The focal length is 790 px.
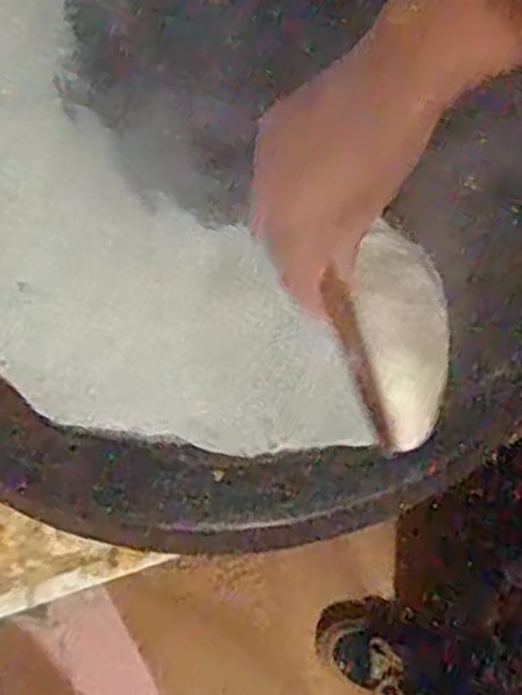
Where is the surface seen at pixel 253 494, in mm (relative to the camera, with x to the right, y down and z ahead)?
(-4, 83, 473)

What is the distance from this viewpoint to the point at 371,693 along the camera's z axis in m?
1.16

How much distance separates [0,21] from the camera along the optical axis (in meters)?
0.52

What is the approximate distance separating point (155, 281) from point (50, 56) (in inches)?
6.75

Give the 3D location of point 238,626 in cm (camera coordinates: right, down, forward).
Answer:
(-3.1, 39.8, 121.4)

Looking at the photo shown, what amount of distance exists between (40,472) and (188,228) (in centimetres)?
16.8

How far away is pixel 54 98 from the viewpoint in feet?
1.65

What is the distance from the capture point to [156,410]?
47.1cm

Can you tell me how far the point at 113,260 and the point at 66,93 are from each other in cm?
11.8

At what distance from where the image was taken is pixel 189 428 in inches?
18.42

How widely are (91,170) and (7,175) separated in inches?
2.11

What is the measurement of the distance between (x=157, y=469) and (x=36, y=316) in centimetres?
11.9

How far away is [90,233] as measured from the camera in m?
0.49

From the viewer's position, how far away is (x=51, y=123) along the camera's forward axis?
500 millimetres

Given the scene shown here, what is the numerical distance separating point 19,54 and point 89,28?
1.98 inches

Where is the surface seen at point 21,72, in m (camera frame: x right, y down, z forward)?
(-0.160, -0.184, 0.508)

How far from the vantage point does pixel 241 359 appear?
0.48 metres

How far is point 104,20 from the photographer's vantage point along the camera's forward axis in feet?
1.67
